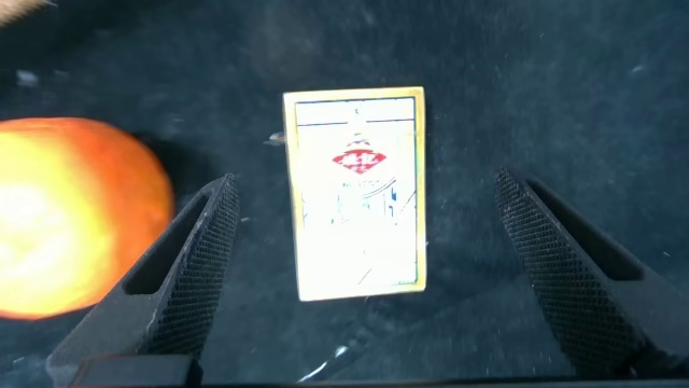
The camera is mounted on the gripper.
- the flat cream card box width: 6.1 cm.
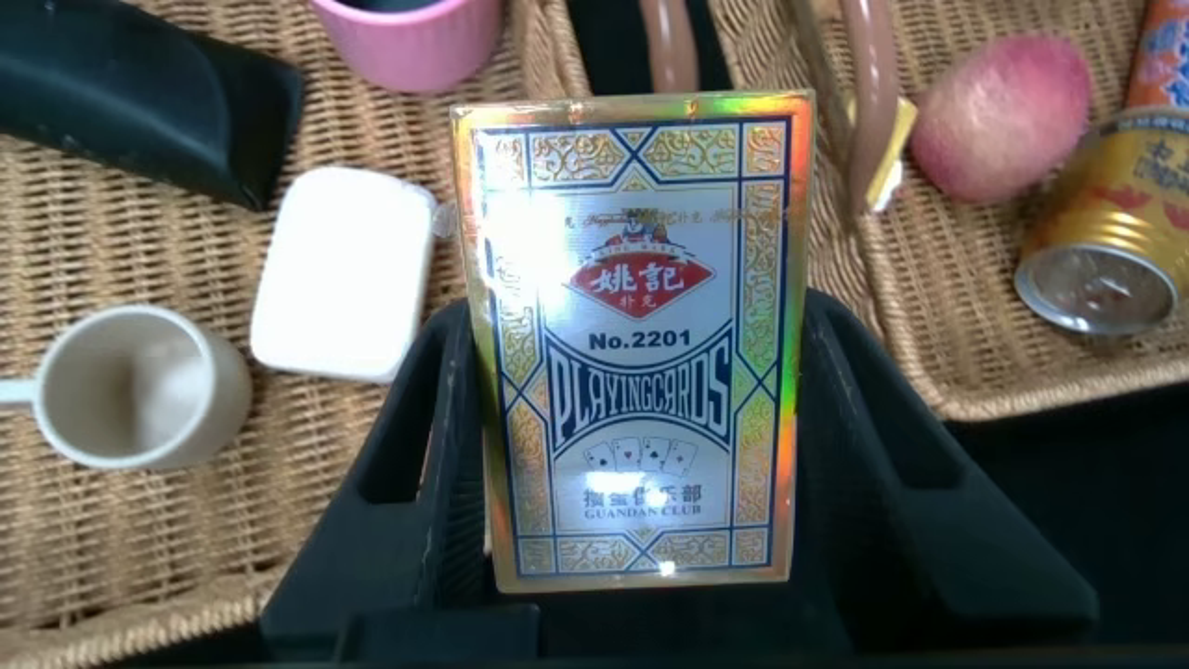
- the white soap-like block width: 6.0 cm.
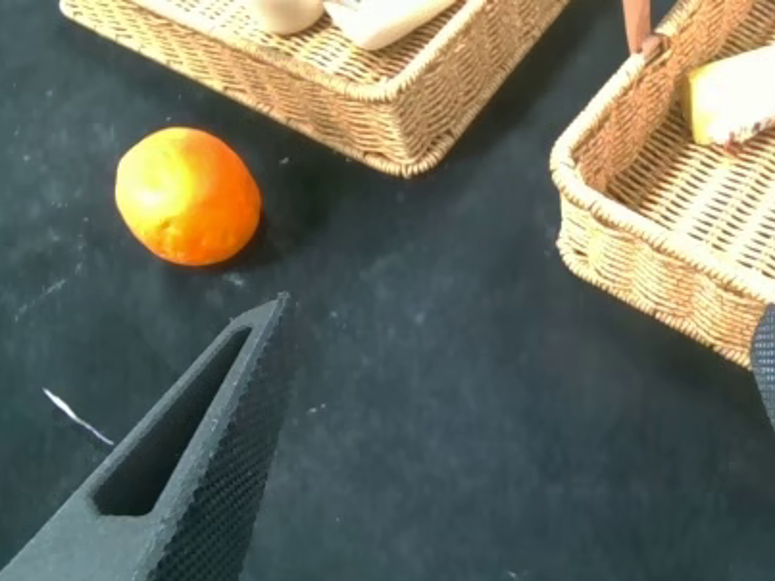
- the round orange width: 7.0 cm.
